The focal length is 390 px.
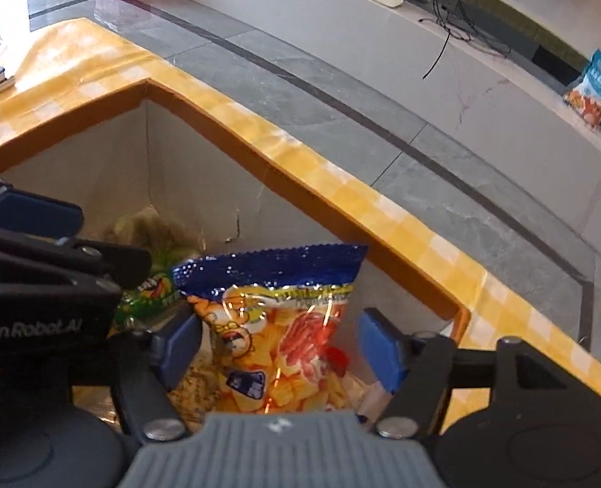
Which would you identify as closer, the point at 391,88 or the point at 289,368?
the point at 289,368

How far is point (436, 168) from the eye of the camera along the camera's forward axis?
1.094m

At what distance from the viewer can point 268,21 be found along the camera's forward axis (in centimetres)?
133.0

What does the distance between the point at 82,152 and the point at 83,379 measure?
0.493 ft

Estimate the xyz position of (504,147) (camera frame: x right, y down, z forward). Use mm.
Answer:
(658, -299, 1129)

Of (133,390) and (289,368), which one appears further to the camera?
(289,368)

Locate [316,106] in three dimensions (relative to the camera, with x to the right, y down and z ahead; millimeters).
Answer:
(48, -408, 1130)

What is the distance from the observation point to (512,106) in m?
1.035

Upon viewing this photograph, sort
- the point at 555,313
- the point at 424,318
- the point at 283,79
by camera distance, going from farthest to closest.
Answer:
the point at 283,79 > the point at 555,313 > the point at 424,318

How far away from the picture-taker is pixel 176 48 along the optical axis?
46.17 inches

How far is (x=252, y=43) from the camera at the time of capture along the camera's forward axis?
1294 millimetres

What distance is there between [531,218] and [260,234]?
114.7 centimetres

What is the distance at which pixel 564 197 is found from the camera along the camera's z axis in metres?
1.086

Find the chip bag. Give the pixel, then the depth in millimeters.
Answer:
(282, 335), 134 millimeters

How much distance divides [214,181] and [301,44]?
4.300ft

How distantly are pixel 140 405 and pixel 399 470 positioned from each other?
45 millimetres

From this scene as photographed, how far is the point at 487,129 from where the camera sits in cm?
112.9

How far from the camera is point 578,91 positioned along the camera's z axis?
102.1cm
